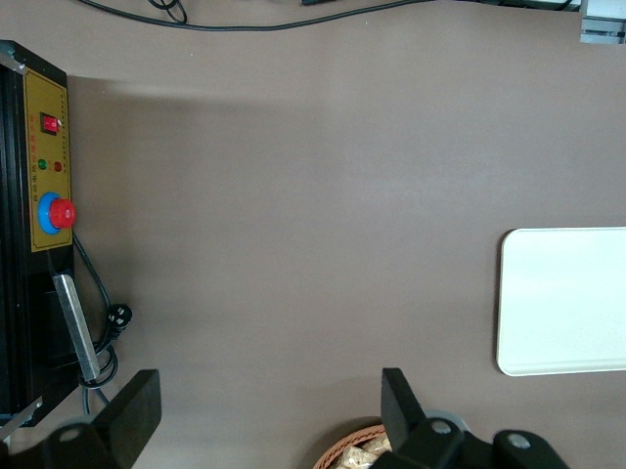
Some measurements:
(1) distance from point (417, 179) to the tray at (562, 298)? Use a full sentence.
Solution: The distance separating point (417, 179) and the tray at (562, 298) is roughly 33.7 cm.
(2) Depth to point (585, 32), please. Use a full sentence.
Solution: The distance between the lens and point (585, 32) is 61.6 cm.
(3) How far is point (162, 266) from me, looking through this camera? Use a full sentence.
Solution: In this image, the depth of point (162, 266) is roughly 58.0 cm.
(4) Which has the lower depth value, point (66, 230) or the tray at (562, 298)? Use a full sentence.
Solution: In this photo, of point (66, 230) and the tray at (562, 298), the one closer to the camera is point (66, 230).
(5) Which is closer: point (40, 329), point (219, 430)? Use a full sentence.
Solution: The nearer to the camera, of point (40, 329) and point (219, 430), is point (40, 329).
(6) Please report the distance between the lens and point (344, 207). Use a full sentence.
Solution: Relative to the camera, point (344, 207) sits at a depth of 60.1 cm.
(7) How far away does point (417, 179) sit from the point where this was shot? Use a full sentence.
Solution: From where the picture was taken, point (417, 179) is about 60.7 cm away.
